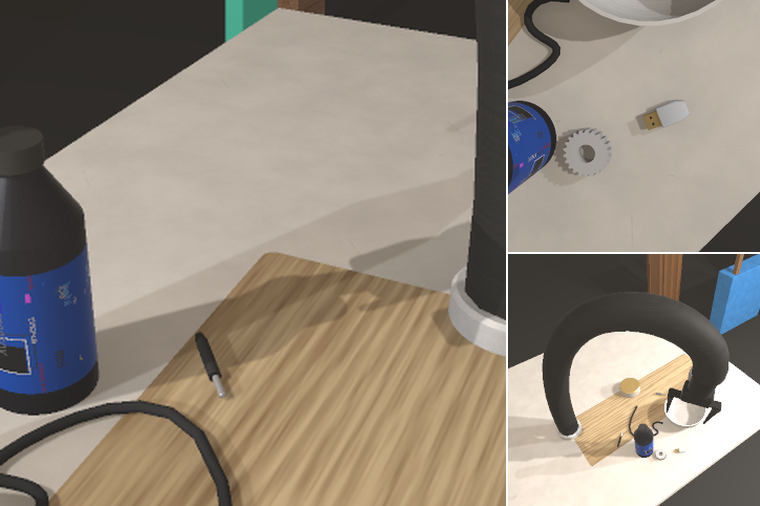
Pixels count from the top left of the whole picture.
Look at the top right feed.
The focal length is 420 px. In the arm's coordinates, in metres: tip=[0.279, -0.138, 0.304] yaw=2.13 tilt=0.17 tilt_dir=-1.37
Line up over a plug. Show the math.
Plug: at (667, 115)
Where the gripper would land: (663, 118)
Offset right in the picture ≈ 0.004 m
Offset up in the picture ≈ 0.004 m
Picture right, in the arm's axes = (cos(yaw), sin(yaw)) = (cos(2.13), sin(2.13)) = (-0.531, 0.848)
Picture up, in the arm's axes = (-sin(yaw), cos(yaw)) = (-0.848, -0.531)
Move = offset right * picture right + offset up * picture up = 0.004 * (-0.531, 0.848) + 0.004 * (-0.848, -0.531) = (-0.006, 0.001) m
New position = tip + move = (0.279, -0.138) + (-0.006, 0.001) = (0.273, -0.137) m
Length of the move = sqrt((-0.006)^2 + 0.001^2) = 0.006 m
Already lined up (within 0.02 m)? 0.006 < 0.02, so yes
